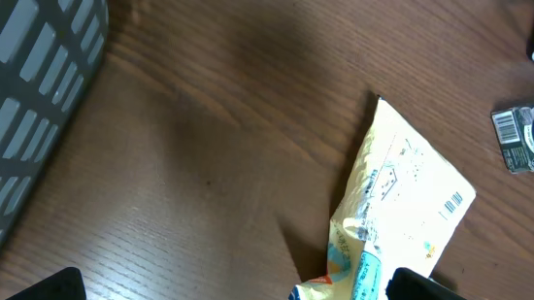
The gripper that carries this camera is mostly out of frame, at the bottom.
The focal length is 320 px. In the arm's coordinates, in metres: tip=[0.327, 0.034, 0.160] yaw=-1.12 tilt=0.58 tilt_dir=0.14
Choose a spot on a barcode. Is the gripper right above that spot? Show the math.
Barcode: at (504, 119)
Going straight down, the gripper lands at: (192, 234)
Gap right in the picture: about 0.311 m
Gap up in the picture: about 0.113 m
Picture right, in the arm's axes = (cos(yaw), sin(yaw)) = (cos(-1.12), sin(-1.12)) = (0.436, -0.900)
Picture up, in the arm's axes = (-sin(yaw), cos(yaw)) = (0.900, 0.436)
Move = gap right * picture right + gap up * picture up = 0.311 * (0.436, -0.900) + 0.113 * (0.900, 0.436) = (0.237, -0.231) m
Target = tip + move = (0.327, 0.034) + (0.237, -0.231) = (0.564, -0.197) m
Length of the move = sqrt(0.237^2 + (-0.231)^2) = 0.331 m
Lined up (within 0.02 m)? 0.331 >= 0.02, so no
